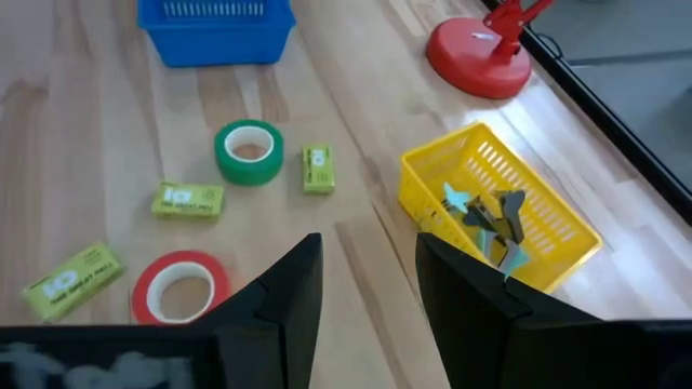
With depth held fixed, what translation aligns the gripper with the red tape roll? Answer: 12.8cm to the left, 8.3cm down
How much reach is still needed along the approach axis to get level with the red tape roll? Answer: 12.2cm
